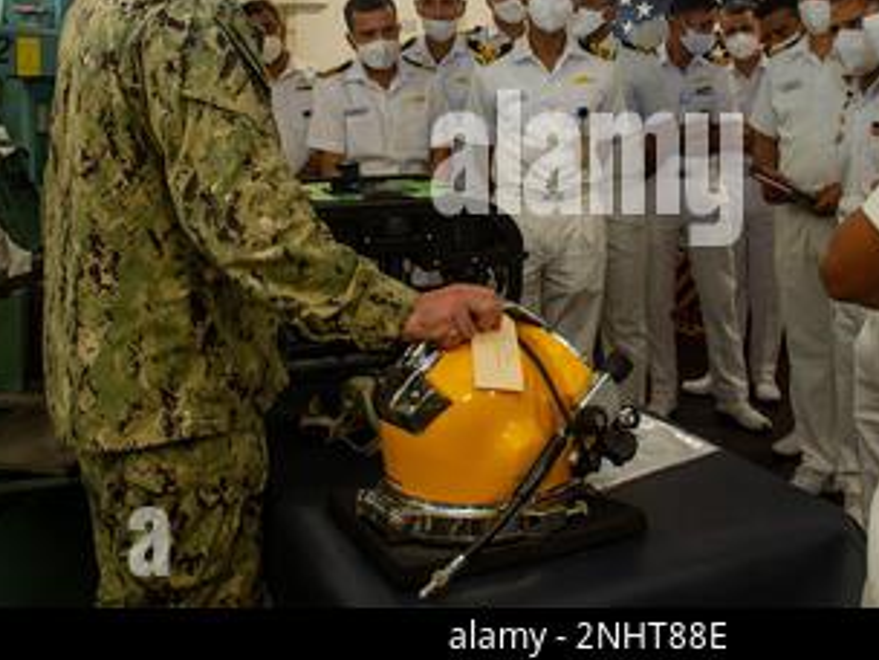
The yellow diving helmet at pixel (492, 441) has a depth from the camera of 1.77m.
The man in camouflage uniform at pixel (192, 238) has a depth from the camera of 1.89m.
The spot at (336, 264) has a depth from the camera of 1.88m.
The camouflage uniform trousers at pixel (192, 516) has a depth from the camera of 1.98m.
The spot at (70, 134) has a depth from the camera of 1.94m.
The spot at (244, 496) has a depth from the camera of 2.03m.
